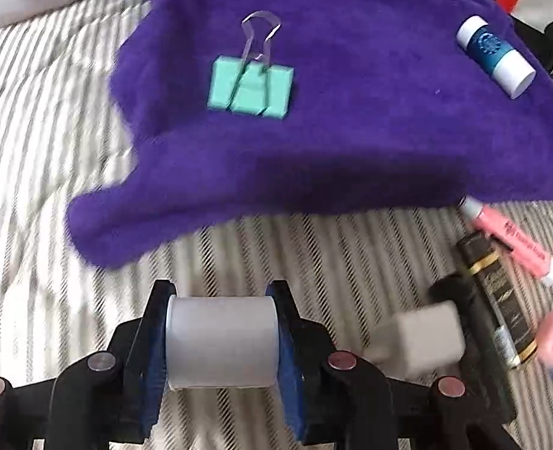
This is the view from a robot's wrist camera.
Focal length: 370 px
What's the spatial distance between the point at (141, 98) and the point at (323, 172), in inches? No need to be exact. around 3in
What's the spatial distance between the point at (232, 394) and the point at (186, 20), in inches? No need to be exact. around 8in
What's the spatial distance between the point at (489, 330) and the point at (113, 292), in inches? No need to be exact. around 7in
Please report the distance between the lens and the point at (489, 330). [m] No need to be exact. around 0.15m
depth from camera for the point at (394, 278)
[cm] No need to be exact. around 17cm
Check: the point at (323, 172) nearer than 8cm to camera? no
